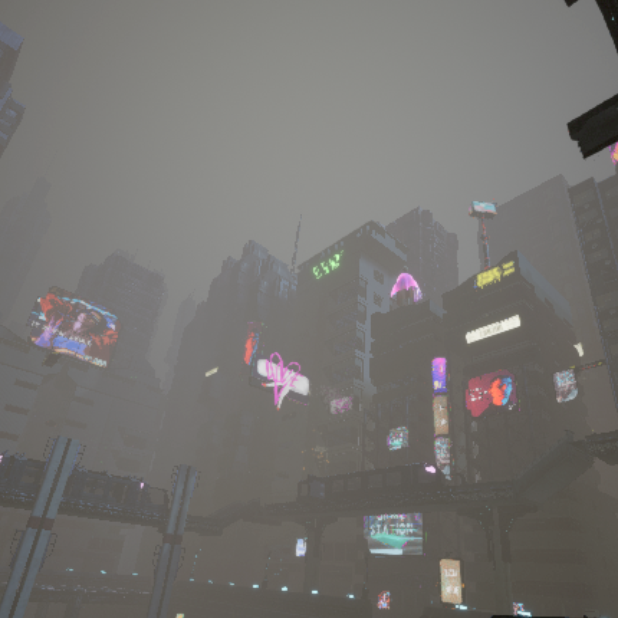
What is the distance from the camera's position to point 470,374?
2316 inches

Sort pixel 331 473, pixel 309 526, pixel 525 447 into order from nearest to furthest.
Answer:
pixel 525 447 < pixel 309 526 < pixel 331 473

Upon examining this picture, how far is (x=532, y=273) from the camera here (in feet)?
206

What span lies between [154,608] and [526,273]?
2393 inches

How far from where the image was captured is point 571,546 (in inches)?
1632

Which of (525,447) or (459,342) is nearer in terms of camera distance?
(525,447)

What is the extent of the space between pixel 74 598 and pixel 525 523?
63.8m

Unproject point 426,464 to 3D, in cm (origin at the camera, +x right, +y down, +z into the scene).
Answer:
(1238, 1648, 4627)

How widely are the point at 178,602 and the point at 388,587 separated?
35.2m

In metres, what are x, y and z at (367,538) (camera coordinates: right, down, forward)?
(8.05, 31.36, 59.60)

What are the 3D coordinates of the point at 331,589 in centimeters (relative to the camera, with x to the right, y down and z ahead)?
(352, 4282, 6605)

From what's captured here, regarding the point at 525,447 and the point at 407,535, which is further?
the point at 407,535

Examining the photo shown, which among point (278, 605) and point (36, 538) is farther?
point (278, 605)

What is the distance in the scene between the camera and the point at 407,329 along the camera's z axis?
233ft

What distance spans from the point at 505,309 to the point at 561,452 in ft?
82.7

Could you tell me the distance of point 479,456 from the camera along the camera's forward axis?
5379 centimetres

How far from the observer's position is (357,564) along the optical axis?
5928 cm

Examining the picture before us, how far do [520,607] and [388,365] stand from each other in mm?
36185

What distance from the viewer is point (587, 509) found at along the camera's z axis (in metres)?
46.1

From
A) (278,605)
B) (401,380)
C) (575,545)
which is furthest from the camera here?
(401,380)

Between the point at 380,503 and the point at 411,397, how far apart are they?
20846 mm

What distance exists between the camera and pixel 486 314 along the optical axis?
62.6 m

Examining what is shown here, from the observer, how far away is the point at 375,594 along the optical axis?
55.2 metres
